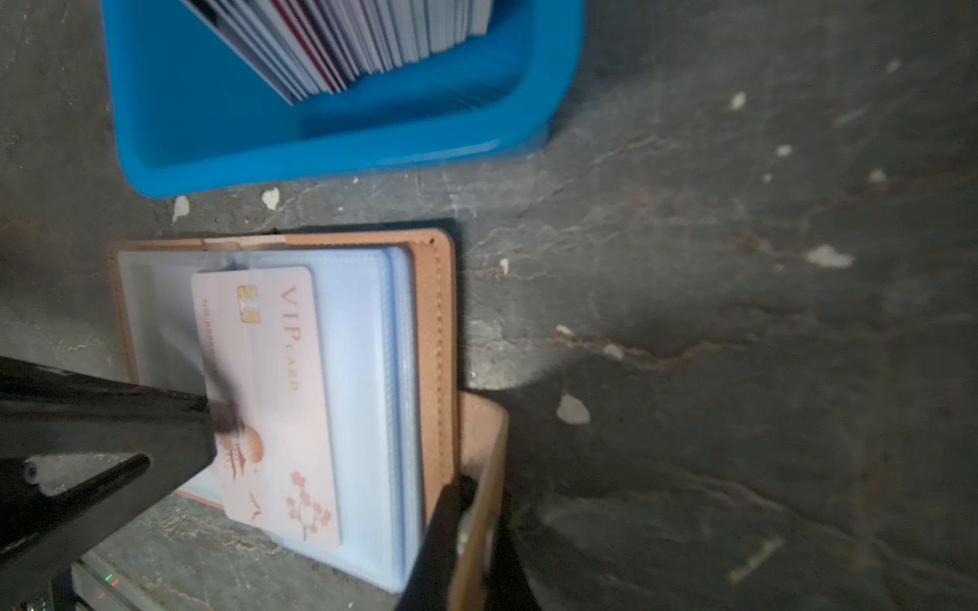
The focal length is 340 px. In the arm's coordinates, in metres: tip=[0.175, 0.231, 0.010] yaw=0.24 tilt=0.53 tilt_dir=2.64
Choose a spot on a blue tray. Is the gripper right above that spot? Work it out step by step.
Blue tray: pixel (209, 130)
Spot straight below the gripper: (473, 501)
Gap right in the picture ≈ -0.060 m
Gap up in the picture ≈ 0.092 m
Picture right, in the arm's axes = (cos(yaw), sin(yaw)) = (cos(0.24), sin(0.24)) = (0.971, 0.238)
Picture up, in the arm's axes = (-sin(yaw), cos(yaw)) = (-0.238, 0.971)
Move = gap right × picture right + gap up × picture up = -0.060 × (0.971, 0.238) + 0.092 × (-0.238, 0.971) = (-0.080, 0.075) m
Goal = tip + move = (0.175, 0.231) + (-0.080, 0.075) = (0.095, 0.306) m
Distance to move = √((-0.080)² + 0.075²) = 0.110 m
Lined up (within 0.02 m)? 0.110 ≥ 0.02, so no
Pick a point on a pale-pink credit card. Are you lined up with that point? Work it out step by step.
Pale-pink credit card: pixel (252, 306)
Spot straight below the gripper: (473, 501)
Gap right in the picture ≈ -0.072 m
Gap up in the picture ≈ 0.048 m
Picture right, in the arm's axes = (cos(yaw), sin(yaw)) = (cos(0.24), sin(0.24)) = (0.971, 0.238)
Picture up, in the arm's axes = (-sin(yaw), cos(yaw)) = (-0.238, 0.971)
Move = gap right × picture right + gap up × picture up = -0.072 × (0.971, 0.238) + 0.048 × (-0.238, 0.971) = (-0.081, 0.029) m
Goal = tip + move = (0.175, 0.231) + (-0.081, 0.029) = (0.094, 0.260) m
Distance to move = √((-0.081)² + 0.029²) = 0.086 m
Lined up (within 0.02 m)? 0.086 ≥ 0.02, so no
